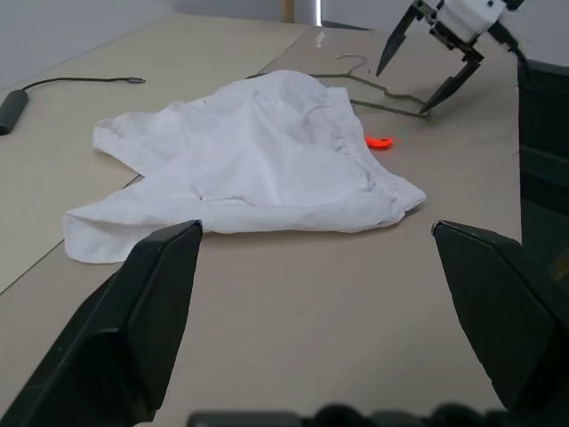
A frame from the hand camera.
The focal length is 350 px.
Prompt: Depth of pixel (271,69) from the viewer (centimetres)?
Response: That's 59.0 cm.

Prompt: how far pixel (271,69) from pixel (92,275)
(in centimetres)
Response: ~44.8 cm

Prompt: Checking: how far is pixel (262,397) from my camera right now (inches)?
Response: About 8.2 in.

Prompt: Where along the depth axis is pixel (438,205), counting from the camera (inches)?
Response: It's roughly 12.4 in from the lens.

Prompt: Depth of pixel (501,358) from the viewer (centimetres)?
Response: I'd say 7.3 cm.

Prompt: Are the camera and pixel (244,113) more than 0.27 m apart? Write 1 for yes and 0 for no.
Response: 1

